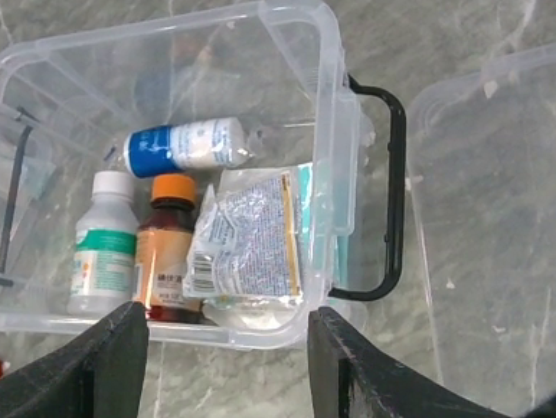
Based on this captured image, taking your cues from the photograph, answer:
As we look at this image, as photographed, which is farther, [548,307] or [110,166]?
[110,166]

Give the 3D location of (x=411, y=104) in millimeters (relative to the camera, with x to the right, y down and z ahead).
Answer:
(84, -66, 370)

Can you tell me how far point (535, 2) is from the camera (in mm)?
363

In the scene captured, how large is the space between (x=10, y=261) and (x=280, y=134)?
0.196 m

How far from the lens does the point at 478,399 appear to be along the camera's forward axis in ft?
1.017

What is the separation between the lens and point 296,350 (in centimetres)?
35.0

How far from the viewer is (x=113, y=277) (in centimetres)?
36.1

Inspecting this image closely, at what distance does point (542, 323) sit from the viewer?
311 millimetres

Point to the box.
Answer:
(226, 326)

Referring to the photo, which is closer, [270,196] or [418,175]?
[270,196]

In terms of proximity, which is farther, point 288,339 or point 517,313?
point 517,313

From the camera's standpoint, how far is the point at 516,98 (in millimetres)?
350

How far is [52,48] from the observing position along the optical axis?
0.318 m

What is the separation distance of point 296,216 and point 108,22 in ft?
0.879

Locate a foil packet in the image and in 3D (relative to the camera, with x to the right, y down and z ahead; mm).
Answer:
(251, 237), at (-16, 17, 330)

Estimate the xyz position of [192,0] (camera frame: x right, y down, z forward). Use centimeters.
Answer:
(-6.8, -16.3, 45.4)

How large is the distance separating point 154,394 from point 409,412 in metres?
0.329

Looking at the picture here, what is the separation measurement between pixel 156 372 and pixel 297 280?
0.424 feet

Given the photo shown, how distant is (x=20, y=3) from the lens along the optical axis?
521 mm
